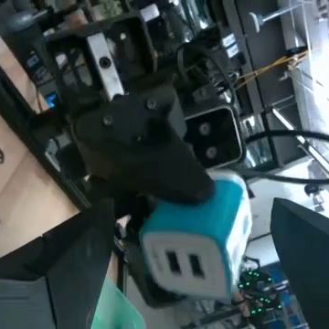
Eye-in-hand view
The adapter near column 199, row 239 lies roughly 0.6 inches from the fingertips.
